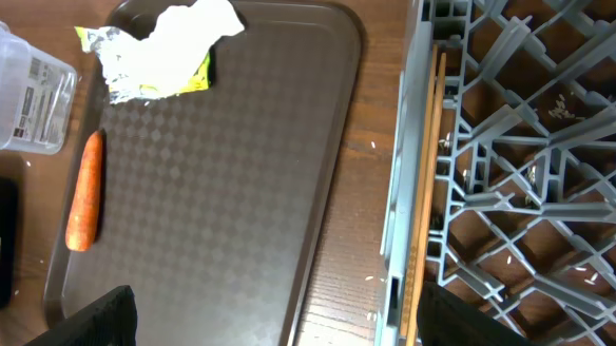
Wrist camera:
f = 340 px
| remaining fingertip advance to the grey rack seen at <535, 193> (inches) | 6 |
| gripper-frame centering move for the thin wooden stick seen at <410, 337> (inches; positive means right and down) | 4, 6 |
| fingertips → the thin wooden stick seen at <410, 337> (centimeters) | 22 |
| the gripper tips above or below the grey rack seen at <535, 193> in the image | below |
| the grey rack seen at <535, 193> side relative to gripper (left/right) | right |
